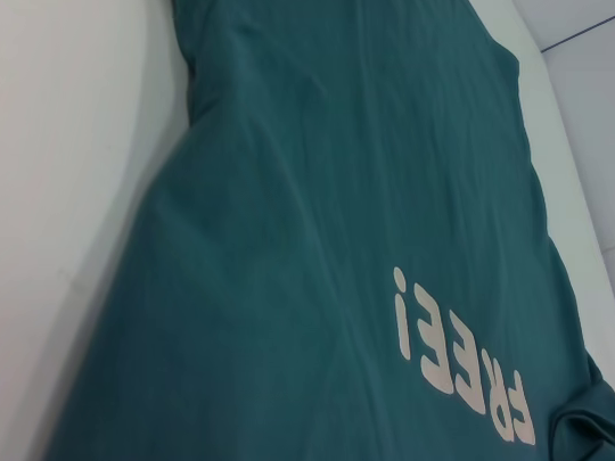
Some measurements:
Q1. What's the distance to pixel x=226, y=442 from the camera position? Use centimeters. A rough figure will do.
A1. 19cm

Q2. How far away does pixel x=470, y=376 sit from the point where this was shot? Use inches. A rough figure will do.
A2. 15in

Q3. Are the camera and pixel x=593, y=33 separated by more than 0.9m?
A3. Yep

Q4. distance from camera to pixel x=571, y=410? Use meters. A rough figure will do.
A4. 0.50m

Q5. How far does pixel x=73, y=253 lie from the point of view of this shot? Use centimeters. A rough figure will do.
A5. 18cm

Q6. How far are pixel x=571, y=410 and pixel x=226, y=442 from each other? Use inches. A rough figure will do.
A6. 15in

